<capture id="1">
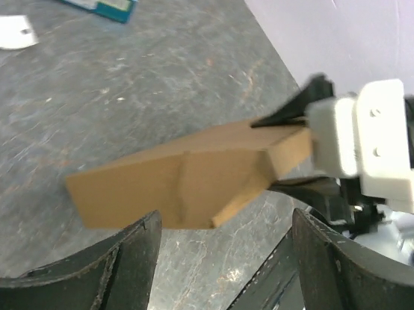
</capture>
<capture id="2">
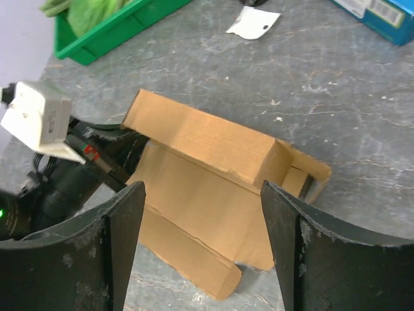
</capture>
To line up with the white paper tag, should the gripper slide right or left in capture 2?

Right.

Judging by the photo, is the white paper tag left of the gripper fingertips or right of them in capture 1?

Left.

